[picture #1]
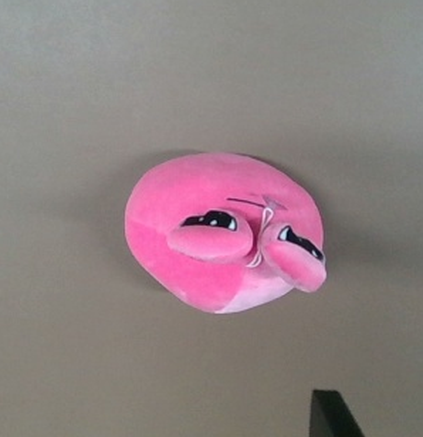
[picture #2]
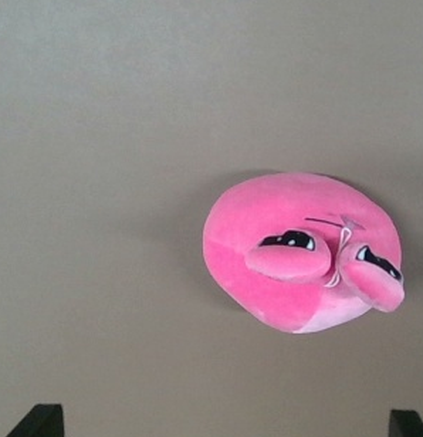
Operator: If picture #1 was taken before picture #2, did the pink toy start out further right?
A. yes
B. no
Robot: B. no
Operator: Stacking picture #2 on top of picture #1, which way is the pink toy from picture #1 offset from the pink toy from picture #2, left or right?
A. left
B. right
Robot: A. left
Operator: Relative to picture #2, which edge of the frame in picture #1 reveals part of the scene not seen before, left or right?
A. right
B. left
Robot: A. right
